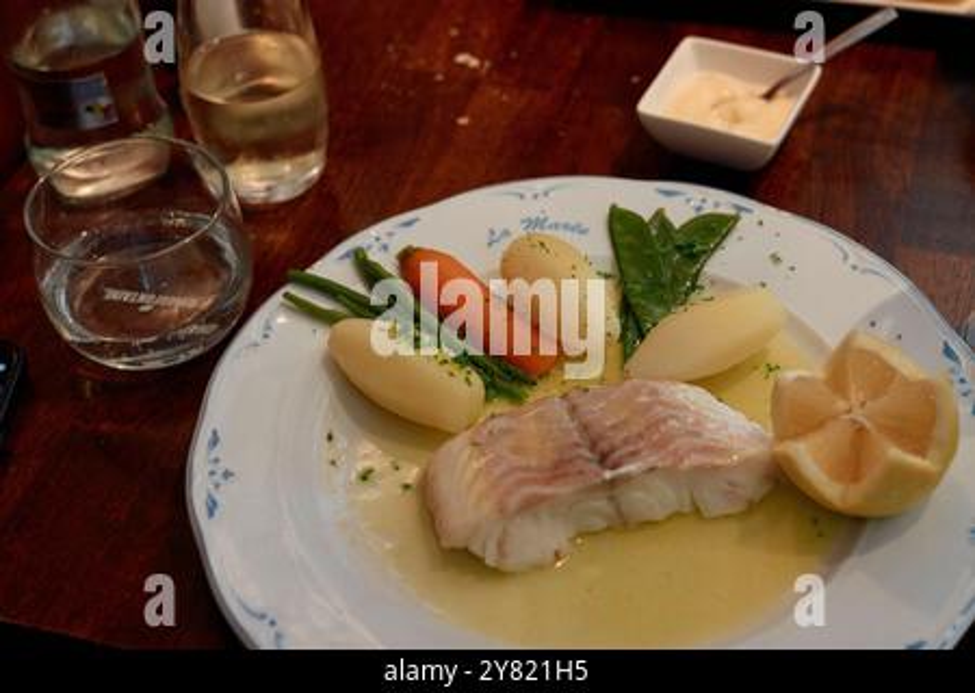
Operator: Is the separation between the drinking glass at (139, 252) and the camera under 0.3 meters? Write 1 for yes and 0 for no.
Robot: 0
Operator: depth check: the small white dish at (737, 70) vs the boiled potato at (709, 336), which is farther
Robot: the small white dish
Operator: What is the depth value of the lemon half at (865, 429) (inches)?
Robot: 23.1 inches
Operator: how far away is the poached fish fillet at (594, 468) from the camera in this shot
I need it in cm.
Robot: 59.5 centimeters
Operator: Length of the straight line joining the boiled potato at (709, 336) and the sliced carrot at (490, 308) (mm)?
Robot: 87 millimeters
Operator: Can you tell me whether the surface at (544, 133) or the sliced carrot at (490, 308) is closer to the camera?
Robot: the sliced carrot at (490, 308)
